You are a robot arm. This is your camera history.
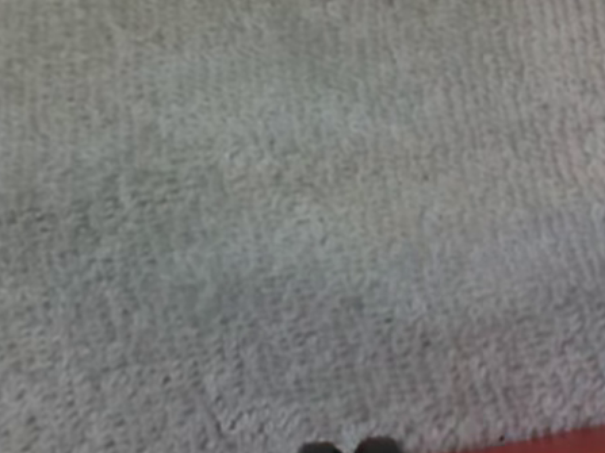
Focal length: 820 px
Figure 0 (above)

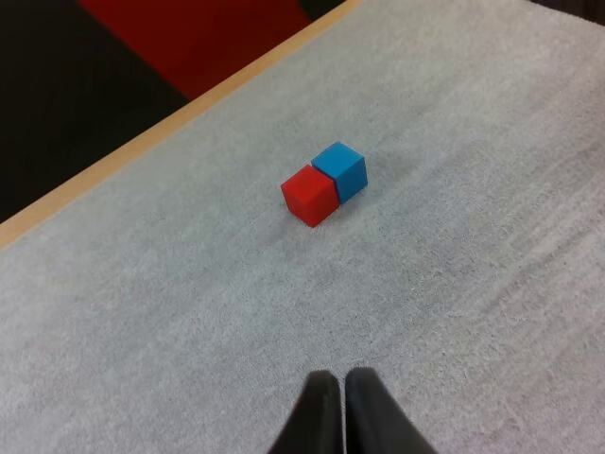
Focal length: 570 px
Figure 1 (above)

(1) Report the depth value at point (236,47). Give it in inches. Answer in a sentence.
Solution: The z-distance from the camera to point (236,47) is 43.5 inches.
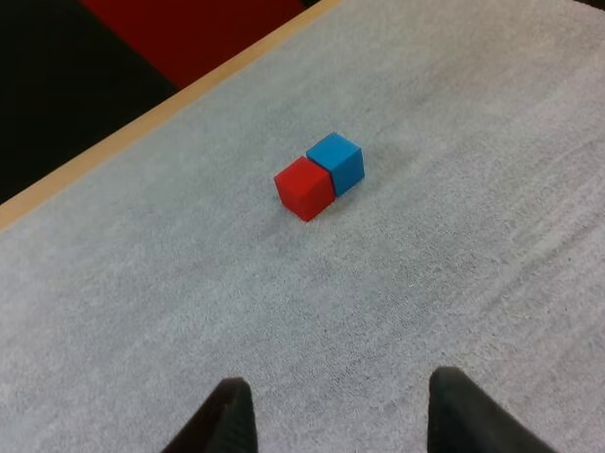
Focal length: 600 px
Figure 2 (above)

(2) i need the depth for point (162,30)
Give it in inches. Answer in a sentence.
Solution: The range from the camera to point (162,30) is 40.3 inches.
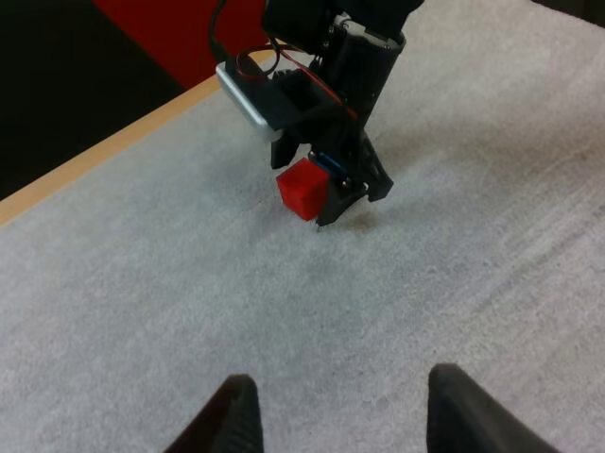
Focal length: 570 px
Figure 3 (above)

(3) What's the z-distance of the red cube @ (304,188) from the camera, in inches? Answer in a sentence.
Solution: The z-distance from the camera to the red cube @ (304,188) is 21.3 inches.
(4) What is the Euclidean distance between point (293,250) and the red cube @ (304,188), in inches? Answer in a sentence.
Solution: Measured point to point, point (293,250) and the red cube @ (304,188) are 2.4 inches apart.
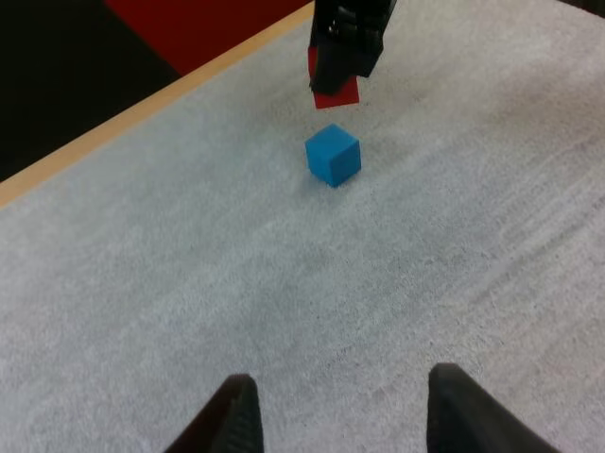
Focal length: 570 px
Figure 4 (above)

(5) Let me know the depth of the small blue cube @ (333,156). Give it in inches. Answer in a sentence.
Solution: Seen from the camera, the small blue cube @ (333,156) lies at a depth of 21.4 inches.
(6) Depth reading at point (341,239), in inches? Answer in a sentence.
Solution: The range from the camera to point (341,239) is 20.9 inches.
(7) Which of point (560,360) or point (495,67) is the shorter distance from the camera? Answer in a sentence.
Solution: Of point (560,360) and point (495,67), the camera is closer to point (560,360).
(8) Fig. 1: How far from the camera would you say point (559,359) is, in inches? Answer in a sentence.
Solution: Relative to the camera, point (559,359) sits at a depth of 17.4 inches.
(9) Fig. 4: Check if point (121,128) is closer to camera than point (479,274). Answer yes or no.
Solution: no
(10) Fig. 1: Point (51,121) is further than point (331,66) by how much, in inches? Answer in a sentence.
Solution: Measured from the camera, point (51,121) sits behind point (331,66) by 7.6 inches.
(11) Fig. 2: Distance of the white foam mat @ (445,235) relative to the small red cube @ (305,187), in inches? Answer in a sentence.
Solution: The direct distance between the small red cube @ (305,187) and the white foam mat @ (445,235) works out to 5.2 inches.
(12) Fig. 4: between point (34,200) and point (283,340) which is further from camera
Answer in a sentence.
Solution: Comparing how far point (34,200) and point (283,340) are from the camera, the farther is point (34,200).
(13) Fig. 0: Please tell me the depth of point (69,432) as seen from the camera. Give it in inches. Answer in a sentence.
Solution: Point (69,432) is at a depth of 5.3 inches.
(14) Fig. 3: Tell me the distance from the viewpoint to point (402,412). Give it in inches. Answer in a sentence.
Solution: The distance from the camera to point (402,412) is 17.1 inches.
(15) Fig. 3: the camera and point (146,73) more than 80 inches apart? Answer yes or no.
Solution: no
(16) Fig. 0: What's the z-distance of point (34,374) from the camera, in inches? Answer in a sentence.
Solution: The distance between the lens and point (34,374) is 5.4 inches.
